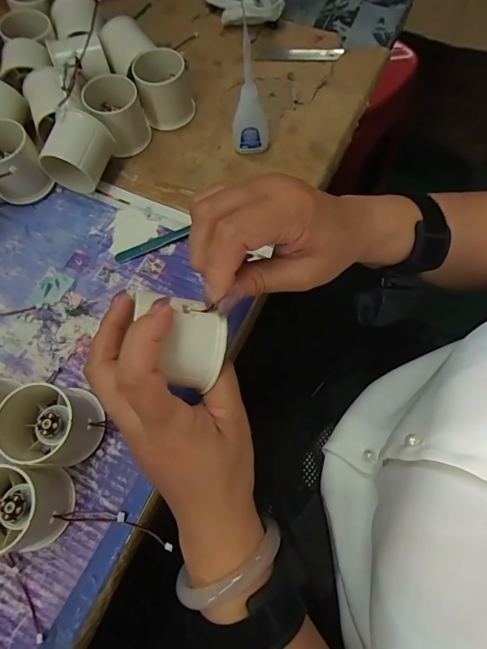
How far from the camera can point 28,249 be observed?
347 mm

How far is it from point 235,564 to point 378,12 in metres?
0.60

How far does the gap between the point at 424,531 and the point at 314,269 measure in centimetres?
15.0

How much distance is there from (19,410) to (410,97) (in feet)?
4.69

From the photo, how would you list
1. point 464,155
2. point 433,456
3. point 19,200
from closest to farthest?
point 433,456, point 19,200, point 464,155

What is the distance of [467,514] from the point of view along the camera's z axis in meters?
0.18

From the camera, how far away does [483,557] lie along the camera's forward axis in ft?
0.56

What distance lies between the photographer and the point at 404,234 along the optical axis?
259mm

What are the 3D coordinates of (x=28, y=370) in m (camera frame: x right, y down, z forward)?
(-0.175, 0.037, 0.306)

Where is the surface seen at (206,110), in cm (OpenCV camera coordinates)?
(-4.0, -23.4, 41.1)

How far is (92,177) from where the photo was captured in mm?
343

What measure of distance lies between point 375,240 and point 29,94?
361mm

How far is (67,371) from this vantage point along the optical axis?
0.998 ft

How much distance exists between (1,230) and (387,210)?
13.41 inches

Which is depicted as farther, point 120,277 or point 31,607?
point 120,277

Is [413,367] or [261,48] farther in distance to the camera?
[261,48]

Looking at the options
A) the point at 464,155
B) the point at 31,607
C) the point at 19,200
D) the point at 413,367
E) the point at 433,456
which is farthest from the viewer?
the point at 464,155

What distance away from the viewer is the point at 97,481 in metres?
0.28

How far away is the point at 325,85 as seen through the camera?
41.4 centimetres

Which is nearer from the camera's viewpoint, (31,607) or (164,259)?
(31,607)

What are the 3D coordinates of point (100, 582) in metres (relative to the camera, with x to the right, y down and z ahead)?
(-0.096, 0.173, 0.252)

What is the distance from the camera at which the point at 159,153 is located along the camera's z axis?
0.39 metres

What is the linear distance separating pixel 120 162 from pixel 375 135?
1.24m
